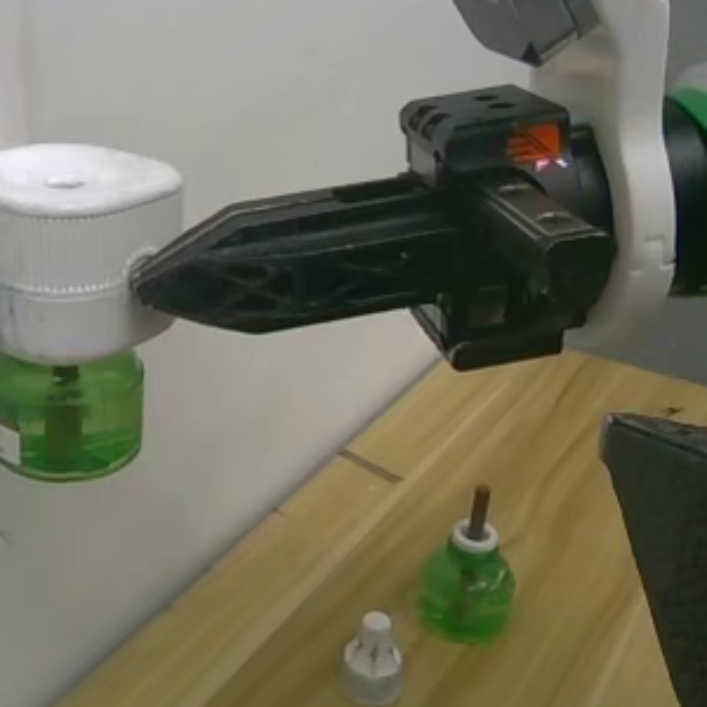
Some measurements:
Prompt: When passing the small grey cap at column 373, row 658 over to the green liquid bottle at column 64, row 411, does the object travel leftward in the photo?
A: no
B: yes
Response: B: yes

Prompt: If the photo is cropped starting at the lower edge, would the small grey cap at column 373, row 658 be removed before the green liquid bottle at column 64, row 411?
A: yes
B: no
Response: A: yes

Prompt: If a scanner read the photo column by column starting from the right, which would it reach first: the small grey cap at column 373, row 658 or the green liquid bottle at column 64, row 411?
A: the small grey cap
B: the green liquid bottle
Response: A: the small grey cap

